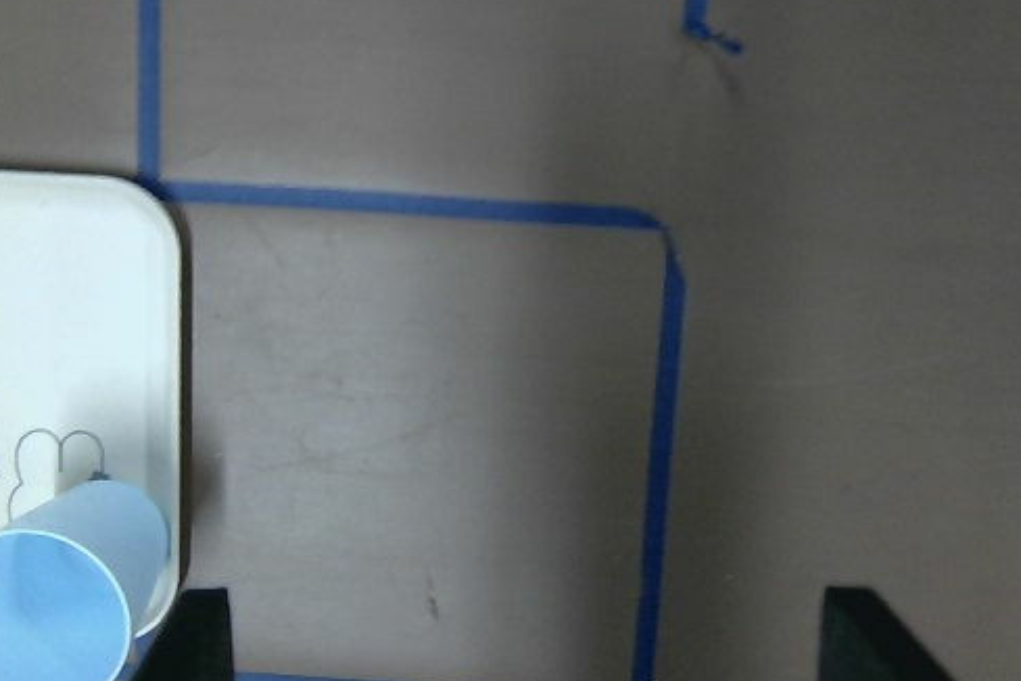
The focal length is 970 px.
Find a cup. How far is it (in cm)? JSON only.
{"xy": [40, 611], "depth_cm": 43.1}
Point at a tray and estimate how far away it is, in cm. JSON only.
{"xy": [3, 368], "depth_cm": 45.4}
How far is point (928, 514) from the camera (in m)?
0.45
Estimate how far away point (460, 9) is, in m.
0.43
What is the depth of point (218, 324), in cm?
44.9
